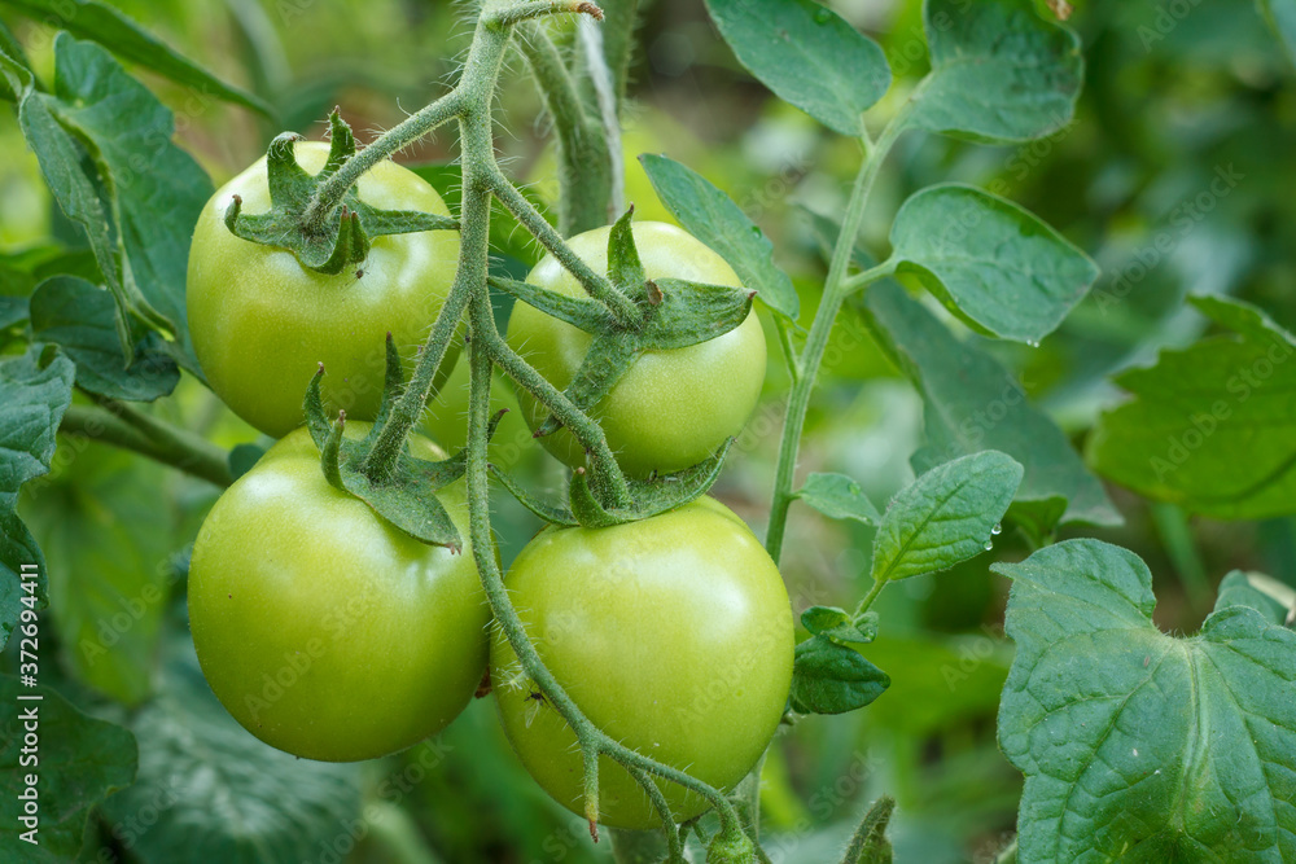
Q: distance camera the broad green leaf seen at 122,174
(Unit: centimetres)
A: about 40.0cm
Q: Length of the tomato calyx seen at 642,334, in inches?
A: about 2.1in
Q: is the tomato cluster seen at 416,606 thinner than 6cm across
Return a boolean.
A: false
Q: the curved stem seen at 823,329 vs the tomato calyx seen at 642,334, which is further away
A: the curved stem
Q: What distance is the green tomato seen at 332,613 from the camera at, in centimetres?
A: about 31.3cm
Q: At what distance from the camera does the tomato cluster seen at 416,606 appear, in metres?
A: about 0.318m
